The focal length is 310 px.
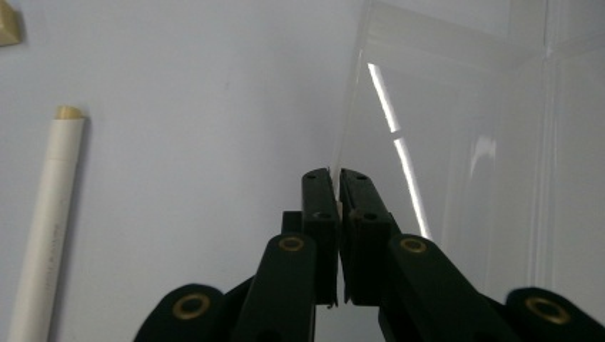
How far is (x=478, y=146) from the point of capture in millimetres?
190

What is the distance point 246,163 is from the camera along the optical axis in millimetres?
168

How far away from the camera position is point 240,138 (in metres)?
0.17

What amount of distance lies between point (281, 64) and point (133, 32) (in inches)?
3.46

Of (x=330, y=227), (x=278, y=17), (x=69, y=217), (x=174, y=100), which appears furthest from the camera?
(x=278, y=17)

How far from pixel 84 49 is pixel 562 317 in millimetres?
225

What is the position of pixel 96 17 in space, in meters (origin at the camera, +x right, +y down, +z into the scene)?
(-0.119, -0.089, 0.178)

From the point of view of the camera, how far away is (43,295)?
0.13 m

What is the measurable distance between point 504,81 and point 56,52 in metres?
0.27

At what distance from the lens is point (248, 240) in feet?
0.52

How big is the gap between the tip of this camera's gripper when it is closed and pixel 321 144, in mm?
67

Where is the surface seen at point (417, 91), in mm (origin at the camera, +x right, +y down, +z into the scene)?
(72, -49, 193)

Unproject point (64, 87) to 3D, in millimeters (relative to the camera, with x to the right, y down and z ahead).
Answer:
(-128, -45, 166)

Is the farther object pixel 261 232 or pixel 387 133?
pixel 387 133

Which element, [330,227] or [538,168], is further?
[538,168]

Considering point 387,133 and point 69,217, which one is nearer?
point 69,217

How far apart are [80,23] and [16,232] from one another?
0.388 ft

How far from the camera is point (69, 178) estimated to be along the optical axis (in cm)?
14.9

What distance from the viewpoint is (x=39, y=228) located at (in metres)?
0.14

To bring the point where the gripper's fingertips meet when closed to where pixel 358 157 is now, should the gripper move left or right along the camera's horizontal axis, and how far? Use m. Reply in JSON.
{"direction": "right", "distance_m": 0.024}

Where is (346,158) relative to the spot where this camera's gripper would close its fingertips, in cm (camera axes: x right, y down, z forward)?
(1.6, -1.3, 6.5)

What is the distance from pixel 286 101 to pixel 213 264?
97 millimetres

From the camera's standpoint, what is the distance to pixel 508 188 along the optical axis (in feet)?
0.61

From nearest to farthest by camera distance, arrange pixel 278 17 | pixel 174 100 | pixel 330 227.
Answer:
1. pixel 330 227
2. pixel 174 100
3. pixel 278 17

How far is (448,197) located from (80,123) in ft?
0.67

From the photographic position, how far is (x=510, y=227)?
18.1 centimetres

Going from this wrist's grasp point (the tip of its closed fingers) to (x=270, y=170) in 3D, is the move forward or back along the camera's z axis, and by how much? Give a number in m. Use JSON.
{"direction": "forward", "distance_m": 0.056}
